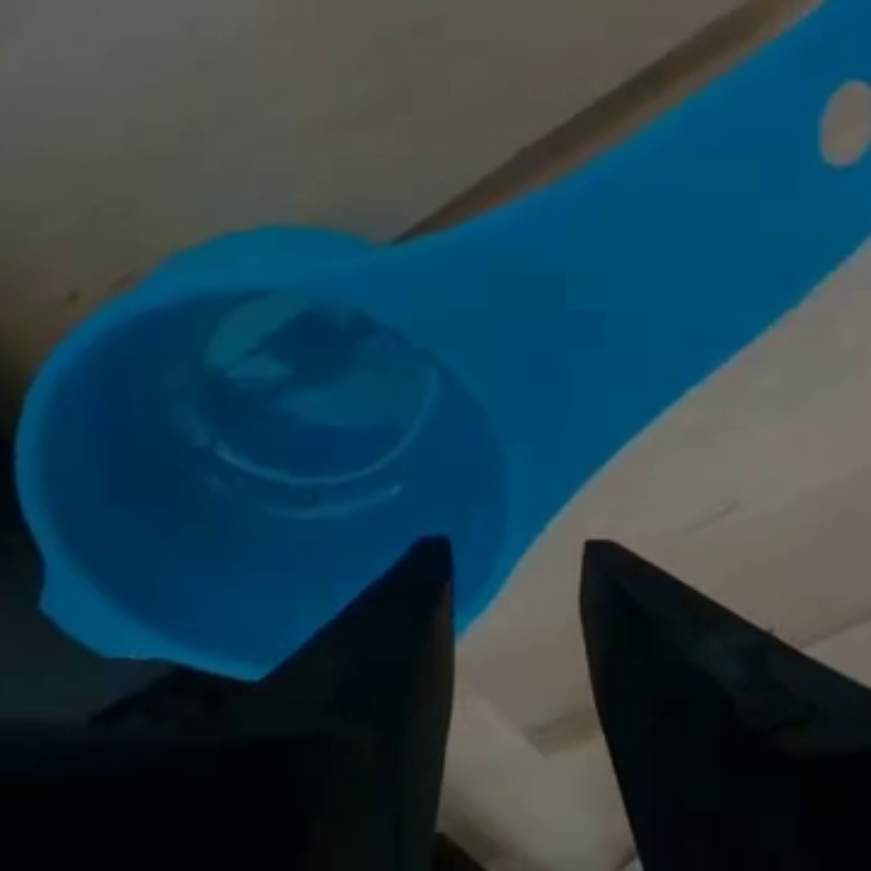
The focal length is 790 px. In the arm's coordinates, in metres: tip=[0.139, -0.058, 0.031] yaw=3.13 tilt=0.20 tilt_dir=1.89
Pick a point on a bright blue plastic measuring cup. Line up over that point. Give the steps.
Bright blue plastic measuring cup: at (269, 473)
Where the gripper would land: (521, 551)
Offset right in the image ≈ -0.043 m
Offset up in the image ≈ -0.008 m (measured parallel to the ground, though from here the point appears above the landing spot)
Image right, in the arm's axes = (cos(yaw), sin(yaw)) = (cos(3.13), sin(3.13)) = (-1.000, 0.012)
Image up, in the arm's axes = (-sin(yaw), cos(yaw)) = (-0.012, -1.000)
Move = offset right × image right + offset up × image up = -0.043 × (-1.000, 0.012) + (-0.008) × (-0.012, -1.000) = (0.043, 0.007) m
Goal = tip + move = (0.139, -0.058) + (0.043, 0.007) = (0.182, -0.051) m
Distance to move = √(0.043² + 0.007²) = 0.044 m
Lined up before the move (within 0.02 m)? 0.044 ≥ 0.02, so no
